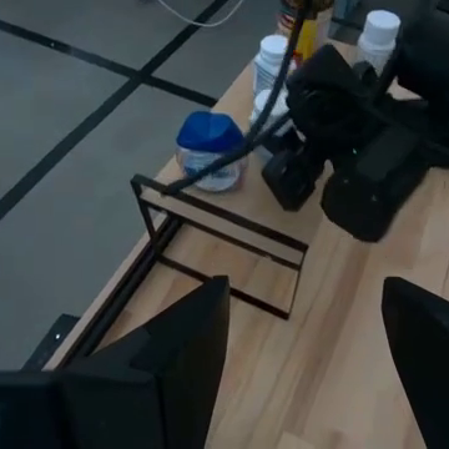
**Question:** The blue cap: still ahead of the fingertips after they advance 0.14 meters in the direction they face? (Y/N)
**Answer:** Y.

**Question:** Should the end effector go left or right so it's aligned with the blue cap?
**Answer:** Left.

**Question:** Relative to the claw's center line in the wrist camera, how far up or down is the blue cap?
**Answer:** 0.006 meters up.

